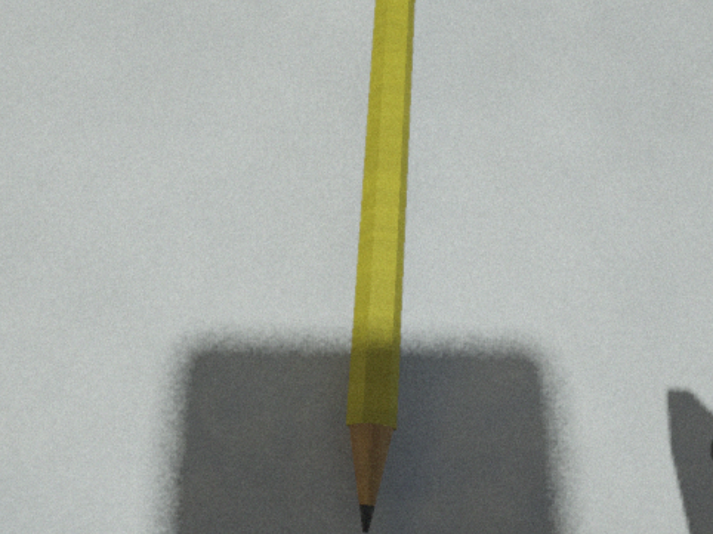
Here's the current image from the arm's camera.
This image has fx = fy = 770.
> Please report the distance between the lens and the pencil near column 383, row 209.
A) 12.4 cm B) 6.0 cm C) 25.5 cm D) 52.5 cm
A
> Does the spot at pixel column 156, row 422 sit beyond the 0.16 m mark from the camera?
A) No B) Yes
A
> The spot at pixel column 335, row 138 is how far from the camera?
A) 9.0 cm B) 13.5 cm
B
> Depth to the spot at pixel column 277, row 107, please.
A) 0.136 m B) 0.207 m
A
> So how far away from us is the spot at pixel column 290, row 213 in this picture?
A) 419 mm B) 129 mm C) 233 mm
B
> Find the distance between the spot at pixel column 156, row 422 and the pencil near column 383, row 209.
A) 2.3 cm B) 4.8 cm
B
